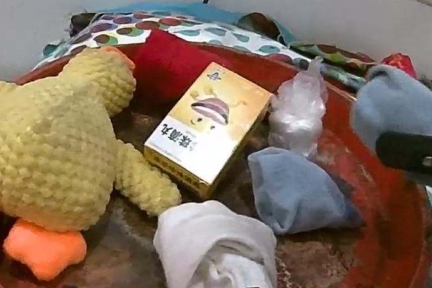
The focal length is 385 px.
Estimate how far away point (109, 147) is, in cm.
22.4
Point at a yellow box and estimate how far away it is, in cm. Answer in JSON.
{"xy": [208, 129], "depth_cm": 24.6}
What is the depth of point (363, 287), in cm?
21.4
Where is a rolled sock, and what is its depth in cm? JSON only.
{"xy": [217, 260], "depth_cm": 17.3}
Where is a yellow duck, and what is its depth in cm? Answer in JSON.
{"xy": [41, 148], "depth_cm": 18.0}
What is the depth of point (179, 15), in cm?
44.6
